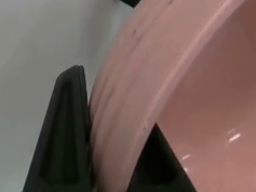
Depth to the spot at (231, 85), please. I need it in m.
0.158
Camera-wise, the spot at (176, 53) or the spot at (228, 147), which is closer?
spot at (176, 53)
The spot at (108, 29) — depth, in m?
0.252
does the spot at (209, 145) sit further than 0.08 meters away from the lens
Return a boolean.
true
